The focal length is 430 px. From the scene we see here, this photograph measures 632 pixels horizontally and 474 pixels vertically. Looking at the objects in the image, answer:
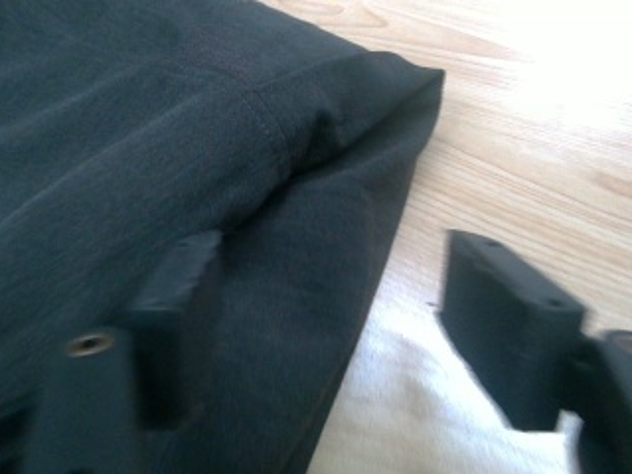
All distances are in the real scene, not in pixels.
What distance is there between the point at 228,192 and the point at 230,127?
0.081ft

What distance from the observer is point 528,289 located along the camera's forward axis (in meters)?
0.07

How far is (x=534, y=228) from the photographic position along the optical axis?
15.9cm

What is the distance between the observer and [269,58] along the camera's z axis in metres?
0.18

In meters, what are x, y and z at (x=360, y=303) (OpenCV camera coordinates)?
(0.014, 0.022, 0.142)

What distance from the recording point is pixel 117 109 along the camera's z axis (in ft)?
0.62

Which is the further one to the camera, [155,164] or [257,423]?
[155,164]

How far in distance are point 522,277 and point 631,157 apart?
0.13 metres

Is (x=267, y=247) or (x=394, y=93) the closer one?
(x=267, y=247)

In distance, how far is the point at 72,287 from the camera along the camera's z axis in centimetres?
12.7

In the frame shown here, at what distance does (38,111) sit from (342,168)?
0.485ft

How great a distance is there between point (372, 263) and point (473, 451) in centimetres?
6.5

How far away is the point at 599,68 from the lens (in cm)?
19.0

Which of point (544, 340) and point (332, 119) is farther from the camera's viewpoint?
point (332, 119)

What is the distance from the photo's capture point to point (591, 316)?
14.4 centimetres

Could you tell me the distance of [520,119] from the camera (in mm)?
181

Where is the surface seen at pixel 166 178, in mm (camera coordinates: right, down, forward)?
(-52, -20, 148)
